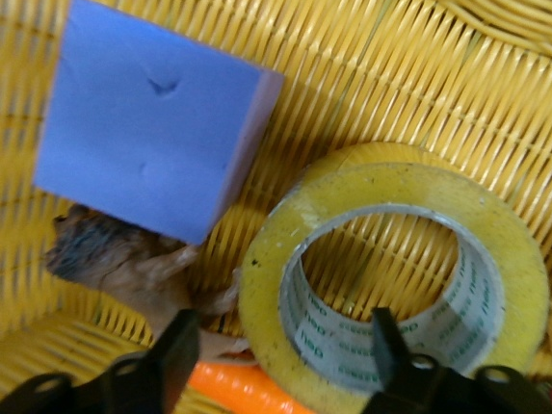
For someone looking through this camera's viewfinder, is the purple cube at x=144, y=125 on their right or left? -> left
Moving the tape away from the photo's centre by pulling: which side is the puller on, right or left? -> right
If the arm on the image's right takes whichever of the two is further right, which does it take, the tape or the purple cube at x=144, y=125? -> the tape
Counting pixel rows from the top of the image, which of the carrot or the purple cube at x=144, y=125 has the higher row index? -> the carrot
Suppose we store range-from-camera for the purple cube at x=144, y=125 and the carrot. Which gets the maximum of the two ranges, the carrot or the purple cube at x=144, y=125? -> the carrot
